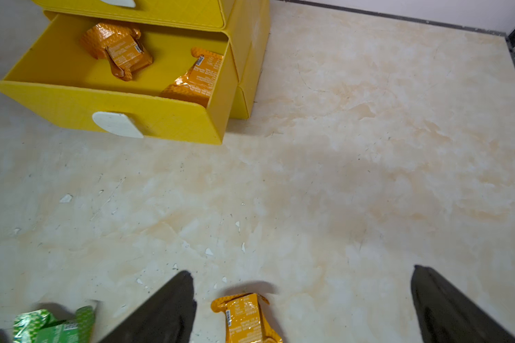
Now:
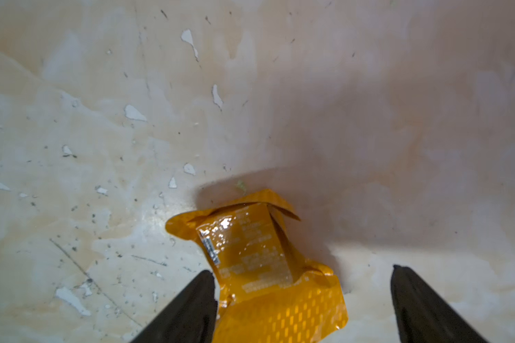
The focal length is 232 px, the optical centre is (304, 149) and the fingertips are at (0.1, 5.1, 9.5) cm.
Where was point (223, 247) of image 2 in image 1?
[234, 316]
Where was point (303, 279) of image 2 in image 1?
out of view
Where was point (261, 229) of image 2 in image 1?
[252, 307]
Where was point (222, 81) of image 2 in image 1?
[246, 241]
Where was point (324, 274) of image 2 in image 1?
out of view
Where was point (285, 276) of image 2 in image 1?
[259, 335]
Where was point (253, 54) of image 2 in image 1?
[260, 231]
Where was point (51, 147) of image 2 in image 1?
[169, 264]
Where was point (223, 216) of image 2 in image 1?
[237, 299]
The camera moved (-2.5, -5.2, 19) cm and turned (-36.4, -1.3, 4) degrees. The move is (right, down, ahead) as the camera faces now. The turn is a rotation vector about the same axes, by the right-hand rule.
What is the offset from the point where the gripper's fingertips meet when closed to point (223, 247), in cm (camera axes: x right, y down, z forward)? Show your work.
Same point in image 1: (234, 316)
Lens distortion: small, but non-square pixels can throw off triangulation
Depth: about 10.8 cm
Right of the camera: about -3.8 cm
Down from the camera: about 4.2 cm
Offset = (right, down, depth) - fingertips = (-3.8, 4.2, 10.8) - (0.1, 5.1, 9.5) = (-3.9, -0.9, 1.3) cm
Would the fingertips close on that exact spot? maybe
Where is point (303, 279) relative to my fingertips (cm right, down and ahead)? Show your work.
Same point in image 1: out of view, so can't triangulate
Depth: about 11.8 cm
Right of the camera: about -0.1 cm
Down from the camera: about 6.2 cm
Offset = (right, down, depth) - fingertips = (-0.1, 6.2, 11.8) - (0.1, 5.1, 9.5) = (-0.2, 1.1, 2.3) cm
Would the fingertips close on that exact spot? no
